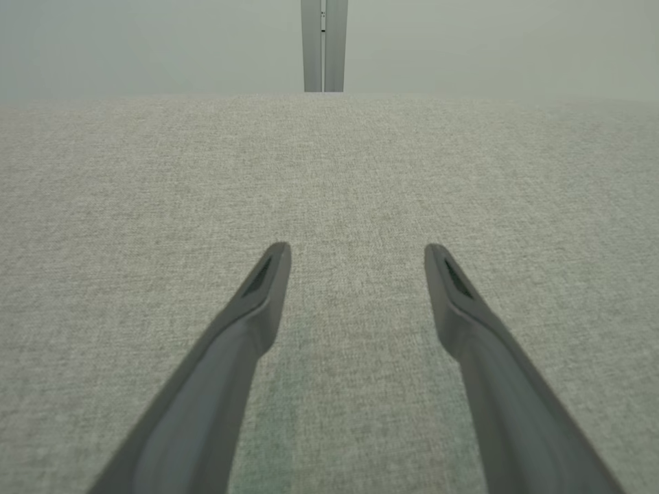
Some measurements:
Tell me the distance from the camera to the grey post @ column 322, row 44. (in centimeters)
Close to 57.6 cm.

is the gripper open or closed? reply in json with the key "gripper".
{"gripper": "open"}

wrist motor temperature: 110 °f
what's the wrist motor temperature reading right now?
the wrist motor temperature reads 110 °f.

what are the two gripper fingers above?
they're above a plain surface that looks like grey fabric.

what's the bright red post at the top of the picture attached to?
the post is grey, not red

